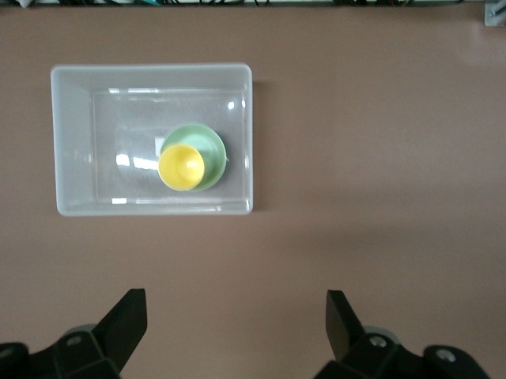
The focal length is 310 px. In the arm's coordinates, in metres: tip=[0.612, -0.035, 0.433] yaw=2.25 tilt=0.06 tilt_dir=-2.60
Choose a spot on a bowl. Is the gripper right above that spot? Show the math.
Bowl: at (209, 146)
Going straight down, the gripper lands at: (248, 219)
Gap right in the image ≈ -0.068 m
Gap up in the image ≈ 0.137 m
Image right, in the arm's axes = (cos(yaw), sin(yaw)) = (cos(2.25), sin(2.25)) = (-0.628, 0.778)
Image up, in the arm's axes = (-sin(yaw), cos(yaw)) = (-0.778, -0.628)
Move = gap right · image right + gap up · image up = -0.068 · (-0.628, 0.778) + 0.137 · (-0.778, -0.628) = (-0.064, -0.139) m
Goal = tip + move = (0.612, -0.035) + (-0.064, -0.139) = (0.548, -0.174) m
Distance to move = √((-0.064)² + (-0.139)²) = 0.153 m
Lined up (within 0.02 m)? 0.153 ≥ 0.02, so no
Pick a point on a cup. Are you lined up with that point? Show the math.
Cup: at (180, 167)
Going straight down, the gripper lands at: (248, 219)
Gap right in the image ≈ -0.111 m
Gap up in the image ≈ 0.098 m
Image right, in the arm's axes = (cos(yaw), sin(yaw)) = (cos(2.25), sin(2.25)) = (-0.628, 0.778)
Image up, in the arm's axes = (-sin(yaw), cos(yaw)) = (-0.778, -0.628)
Move = gap right · image right + gap up · image up = -0.111 · (-0.628, 0.778) + 0.098 · (-0.778, -0.628) = (-0.007, -0.148) m
Goal = tip + move = (0.612, -0.035) + (-0.007, -0.148) = (0.605, -0.183) m
Distance to move = √((-0.007)² + (-0.148)²) = 0.148 m
Lined up (within 0.02 m)? 0.148 ≥ 0.02, so no
